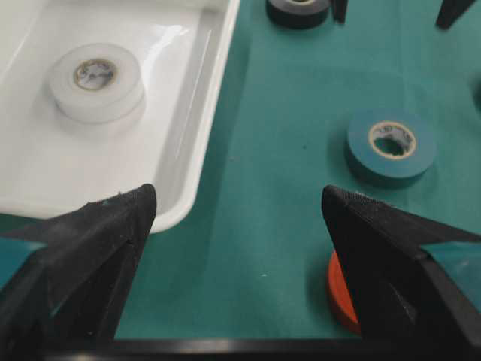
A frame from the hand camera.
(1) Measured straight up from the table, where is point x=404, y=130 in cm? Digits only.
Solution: 1.8
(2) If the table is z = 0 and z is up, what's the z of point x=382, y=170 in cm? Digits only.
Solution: 1.8
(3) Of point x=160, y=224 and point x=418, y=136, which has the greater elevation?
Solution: point x=160, y=224
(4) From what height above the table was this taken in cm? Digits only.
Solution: 32.7
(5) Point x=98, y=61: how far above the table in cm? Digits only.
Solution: 2.4
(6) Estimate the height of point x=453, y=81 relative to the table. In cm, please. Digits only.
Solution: 0.0
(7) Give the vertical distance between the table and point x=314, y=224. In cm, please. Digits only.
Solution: 0.0
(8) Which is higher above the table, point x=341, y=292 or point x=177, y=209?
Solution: point x=177, y=209
